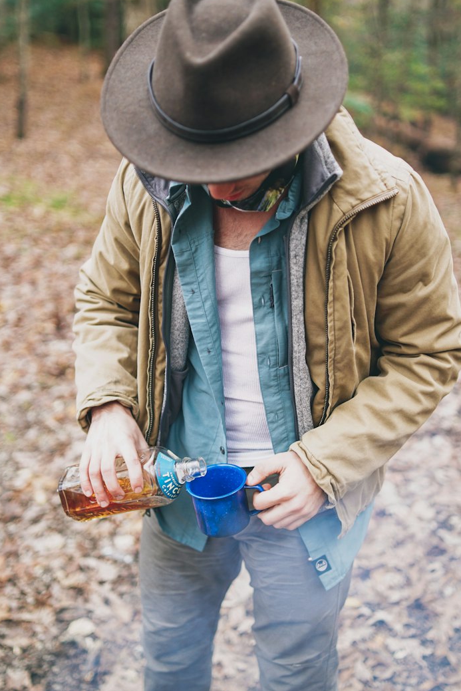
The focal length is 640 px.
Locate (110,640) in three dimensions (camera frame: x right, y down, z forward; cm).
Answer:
(-59, 145, 315)

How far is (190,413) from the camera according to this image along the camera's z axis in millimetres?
2013

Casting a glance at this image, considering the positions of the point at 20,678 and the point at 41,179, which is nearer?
the point at 20,678

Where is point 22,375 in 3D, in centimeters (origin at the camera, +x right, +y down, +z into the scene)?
(-168, 24, 519)

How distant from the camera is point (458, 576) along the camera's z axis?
3.43 metres

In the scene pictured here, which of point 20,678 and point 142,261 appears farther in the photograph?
point 20,678

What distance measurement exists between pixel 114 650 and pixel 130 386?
1792 millimetres

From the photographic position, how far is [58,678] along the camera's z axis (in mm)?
2970

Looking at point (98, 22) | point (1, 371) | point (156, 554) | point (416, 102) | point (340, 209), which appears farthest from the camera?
point (98, 22)

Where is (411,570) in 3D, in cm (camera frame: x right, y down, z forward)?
(100, 124, 351)

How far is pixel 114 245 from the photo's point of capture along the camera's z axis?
1977 millimetres

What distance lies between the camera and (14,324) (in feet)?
19.5

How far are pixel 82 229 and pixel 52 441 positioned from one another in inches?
177

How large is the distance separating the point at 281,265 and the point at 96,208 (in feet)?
26.9

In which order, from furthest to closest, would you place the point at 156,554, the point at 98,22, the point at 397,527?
1. the point at 98,22
2. the point at 397,527
3. the point at 156,554

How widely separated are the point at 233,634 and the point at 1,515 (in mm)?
1583

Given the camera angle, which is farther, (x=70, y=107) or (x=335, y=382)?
(x=70, y=107)

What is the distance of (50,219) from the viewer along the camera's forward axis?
865cm

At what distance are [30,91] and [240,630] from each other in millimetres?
17673

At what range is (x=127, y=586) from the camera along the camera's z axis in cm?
343

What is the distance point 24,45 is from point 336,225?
13.0 meters

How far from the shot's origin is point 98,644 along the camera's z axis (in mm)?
3134

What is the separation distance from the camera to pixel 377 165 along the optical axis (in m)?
1.63
